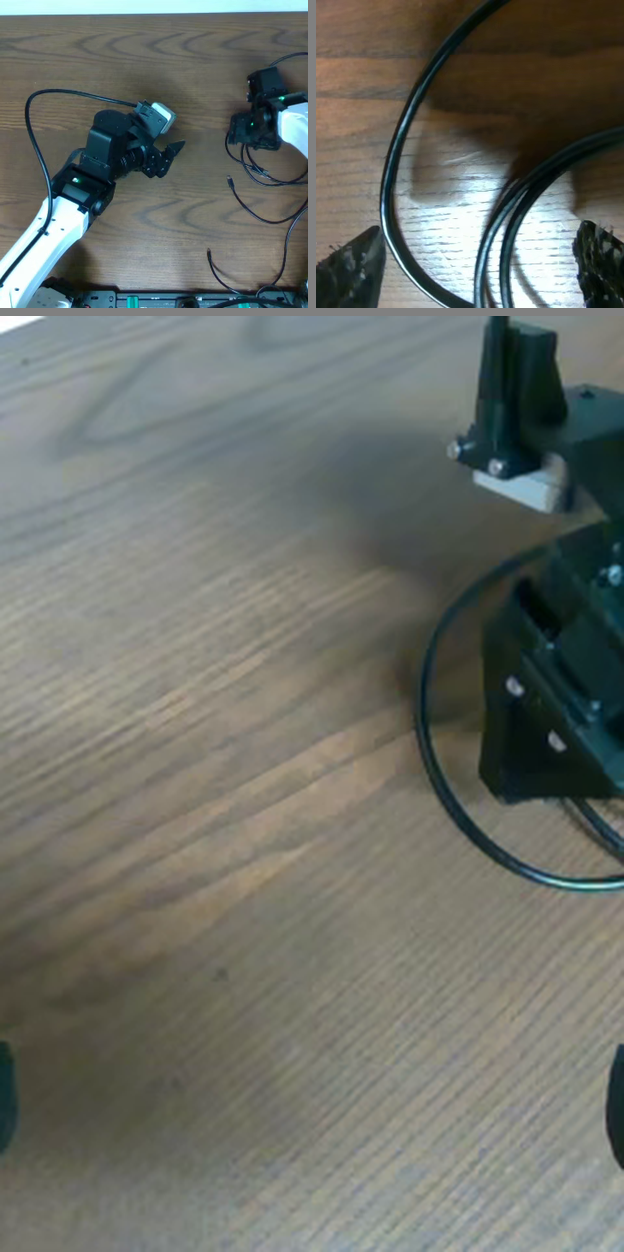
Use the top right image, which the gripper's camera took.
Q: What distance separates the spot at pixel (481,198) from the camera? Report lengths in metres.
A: Around 0.109 metres
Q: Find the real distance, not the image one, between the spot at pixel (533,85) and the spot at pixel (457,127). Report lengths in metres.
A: Around 0.031 metres
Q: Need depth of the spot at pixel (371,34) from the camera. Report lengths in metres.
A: Around 0.097 metres
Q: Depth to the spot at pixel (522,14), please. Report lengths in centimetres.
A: Around 8.8 centimetres
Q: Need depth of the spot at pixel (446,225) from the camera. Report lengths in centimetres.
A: Around 11.6 centimetres
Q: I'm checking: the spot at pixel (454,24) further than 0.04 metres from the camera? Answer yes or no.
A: Yes
